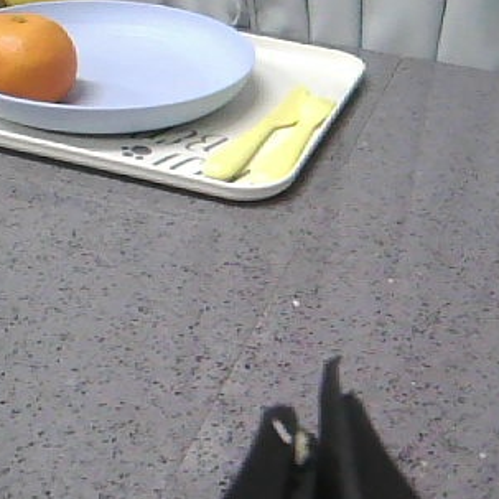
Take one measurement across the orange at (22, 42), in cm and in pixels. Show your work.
Physical size ~ 5.6 cm
Edge pixels: (12, 93), (28, 13)
Apparent size = sqrt((28 - 12)**2 + (93 - 13)**2) = 82 px
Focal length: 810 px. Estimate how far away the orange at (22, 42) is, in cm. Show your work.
Depth = focal length * physical size / apparent size = 810 * 5.6 / 82 = 55.3 cm
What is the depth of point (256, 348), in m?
0.377
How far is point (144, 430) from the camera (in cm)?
33.0
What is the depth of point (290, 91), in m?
0.634
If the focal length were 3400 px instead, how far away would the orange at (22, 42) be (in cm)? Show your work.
Depth = focal length * physical size / apparent size = 3400 * 5.6 / 82 = 232.2 cm
